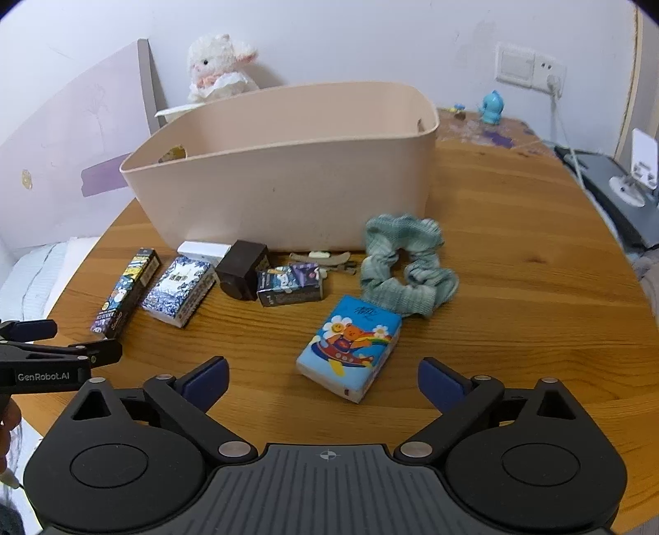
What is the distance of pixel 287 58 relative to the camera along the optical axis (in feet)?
1.71

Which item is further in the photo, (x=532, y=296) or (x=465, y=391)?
(x=532, y=296)

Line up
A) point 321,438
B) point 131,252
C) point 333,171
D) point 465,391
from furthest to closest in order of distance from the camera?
point 131,252
point 333,171
point 321,438
point 465,391

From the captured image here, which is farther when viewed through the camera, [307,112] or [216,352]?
[307,112]

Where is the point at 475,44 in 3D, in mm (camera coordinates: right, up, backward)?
(302, 497, -420)

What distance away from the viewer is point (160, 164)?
208mm

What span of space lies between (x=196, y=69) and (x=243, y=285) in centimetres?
51.5

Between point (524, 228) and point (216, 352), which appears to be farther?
point (524, 228)

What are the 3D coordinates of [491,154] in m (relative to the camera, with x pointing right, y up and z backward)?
(0.256, 0.210, -0.398)

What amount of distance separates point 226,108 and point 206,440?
0.41 metres

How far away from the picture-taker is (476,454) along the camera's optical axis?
0.05 m

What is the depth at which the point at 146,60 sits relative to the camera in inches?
19.32

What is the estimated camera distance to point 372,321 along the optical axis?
0.21 m

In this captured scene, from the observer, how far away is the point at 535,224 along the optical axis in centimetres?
28.8

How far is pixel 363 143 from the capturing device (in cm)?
18.5

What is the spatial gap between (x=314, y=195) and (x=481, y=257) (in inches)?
6.46

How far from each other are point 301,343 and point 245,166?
137mm

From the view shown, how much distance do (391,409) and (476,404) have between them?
0.12 metres

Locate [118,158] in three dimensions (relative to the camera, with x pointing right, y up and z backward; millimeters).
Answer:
(-558, 351, -634)

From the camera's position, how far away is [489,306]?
228 mm

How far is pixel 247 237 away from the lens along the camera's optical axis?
27.0 cm

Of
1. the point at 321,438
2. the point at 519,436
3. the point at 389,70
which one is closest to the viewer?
the point at 519,436

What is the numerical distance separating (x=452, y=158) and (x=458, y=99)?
0.28 meters
